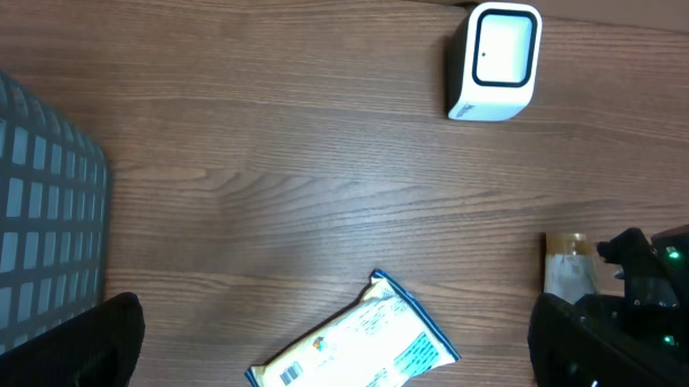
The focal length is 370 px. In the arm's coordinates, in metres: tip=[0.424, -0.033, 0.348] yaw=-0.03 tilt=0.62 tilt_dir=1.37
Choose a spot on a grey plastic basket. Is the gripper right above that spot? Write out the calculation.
Grey plastic basket: pixel (36, 165)
Spot straight below the gripper: (292, 255)
Error right in the image ≈ -0.194 m
Error up in the image ≈ 0.070 m
Image right, in the arm's axes = (cos(yaw), sin(yaw)) = (cos(-0.03), sin(-0.03)) = (1.000, -0.030)
Image up, in the arm's axes = (-sin(yaw), cos(yaw)) = (0.030, 1.000)
Move = error right * image right + error up * image up = -0.194 * (1.000, -0.030) + 0.070 * (0.030, 1.000) = (-0.192, 0.076) m
Goal = tip + move = (0.424, -0.033) + (-0.192, 0.076) = (0.232, 0.043) m
Length of the move = sqrt((-0.192)^2 + 0.076^2) = 0.206 m
Lined up (within 0.02 m)? 0.206 >= 0.02, so no
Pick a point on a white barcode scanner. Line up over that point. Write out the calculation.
White barcode scanner: pixel (493, 51)
Spot straight below the gripper: (292, 255)
Error right in the image ≈ 0.218 m
Error up in the image ≈ 0.234 m
Image right, in the arm's axes = (cos(yaw), sin(yaw)) = (cos(-0.03), sin(-0.03)) = (1.000, -0.030)
Image up, in the arm's axes = (-sin(yaw), cos(yaw)) = (0.030, 1.000)
Move = error right * image right + error up * image up = 0.218 * (1.000, -0.030) + 0.234 * (0.030, 1.000) = (0.225, 0.227) m
Goal = tip + move = (0.424, -0.033) + (0.225, 0.227) = (0.649, 0.194) m
Length of the move = sqrt(0.225^2 + 0.227^2) = 0.320 m
Lined up before the move (within 0.02 m)? 0.320 >= 0.02, so no
